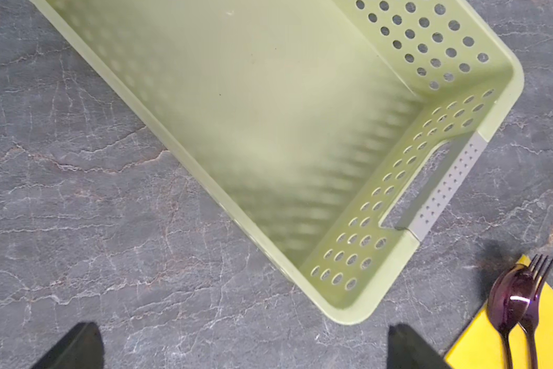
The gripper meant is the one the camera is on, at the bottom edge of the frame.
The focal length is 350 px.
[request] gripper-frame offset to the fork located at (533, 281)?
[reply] 0.240 m to the right / 0.133 m down / 0.144 m forward.
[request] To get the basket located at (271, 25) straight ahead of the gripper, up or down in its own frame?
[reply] Up.
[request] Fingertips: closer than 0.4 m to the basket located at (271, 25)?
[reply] Yes.
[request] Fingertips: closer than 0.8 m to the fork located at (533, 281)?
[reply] Yes.
